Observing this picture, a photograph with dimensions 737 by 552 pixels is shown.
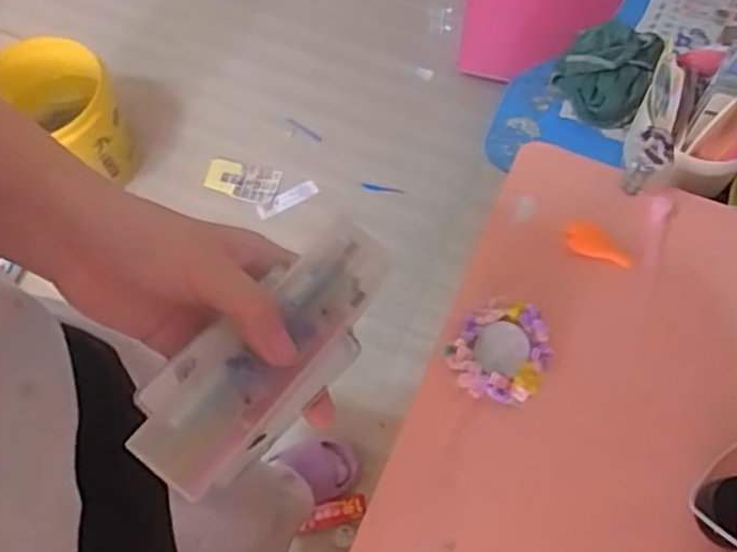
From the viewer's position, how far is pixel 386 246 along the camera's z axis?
1.466 m

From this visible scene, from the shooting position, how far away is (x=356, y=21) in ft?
5.635

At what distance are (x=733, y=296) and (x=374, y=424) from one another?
32.12 inches

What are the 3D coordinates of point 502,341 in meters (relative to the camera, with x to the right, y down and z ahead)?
(0.118, 0.057, 0.603)

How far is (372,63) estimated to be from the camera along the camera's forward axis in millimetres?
1680

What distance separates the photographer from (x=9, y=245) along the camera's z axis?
31.2cm

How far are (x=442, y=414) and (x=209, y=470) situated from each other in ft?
1.106

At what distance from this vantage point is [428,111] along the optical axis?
63.71 inches

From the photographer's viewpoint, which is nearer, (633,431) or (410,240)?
(633,431)

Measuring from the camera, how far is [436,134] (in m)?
1.585

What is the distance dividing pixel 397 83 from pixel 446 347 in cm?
117.5

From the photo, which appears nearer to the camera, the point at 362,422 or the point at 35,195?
the point at 35,195

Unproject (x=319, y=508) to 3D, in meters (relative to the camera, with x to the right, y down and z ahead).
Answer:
(-0.086, 0.415, 1.262)

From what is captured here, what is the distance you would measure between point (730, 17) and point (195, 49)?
1265mm

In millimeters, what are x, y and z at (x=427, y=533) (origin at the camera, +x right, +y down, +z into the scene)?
(48, 205, 560)

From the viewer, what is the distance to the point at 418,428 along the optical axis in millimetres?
590

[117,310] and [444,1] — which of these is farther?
[444,1]

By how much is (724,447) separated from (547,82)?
1.537 ft

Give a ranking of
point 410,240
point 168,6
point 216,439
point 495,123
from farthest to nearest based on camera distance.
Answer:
point 168,6 → point 410,240 → point 495,123 → point 216,439

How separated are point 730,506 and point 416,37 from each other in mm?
1370

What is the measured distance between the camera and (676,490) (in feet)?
1.887

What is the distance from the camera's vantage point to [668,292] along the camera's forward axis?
628 mm

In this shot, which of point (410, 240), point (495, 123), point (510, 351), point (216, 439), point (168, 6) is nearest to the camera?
point (216, 439)
